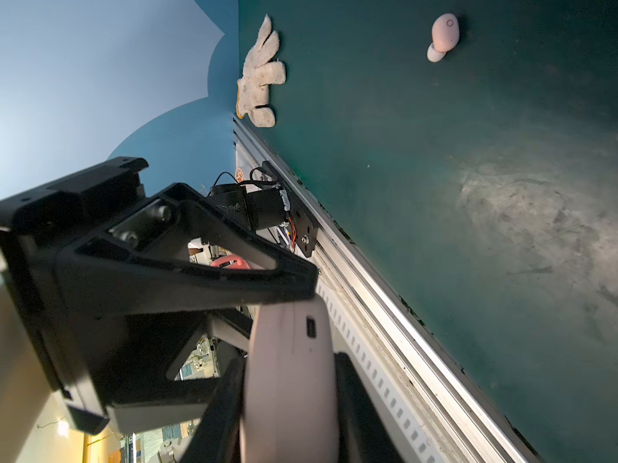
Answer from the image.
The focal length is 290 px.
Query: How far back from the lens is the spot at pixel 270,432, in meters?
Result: 0.073
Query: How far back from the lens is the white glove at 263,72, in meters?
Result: 0.451
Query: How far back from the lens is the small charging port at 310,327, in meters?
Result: 0.091
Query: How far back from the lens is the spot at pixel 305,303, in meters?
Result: 0.098
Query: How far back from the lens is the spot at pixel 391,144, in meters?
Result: 0.275
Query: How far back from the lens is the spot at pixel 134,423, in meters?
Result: 0.117
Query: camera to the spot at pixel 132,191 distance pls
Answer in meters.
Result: 0.124
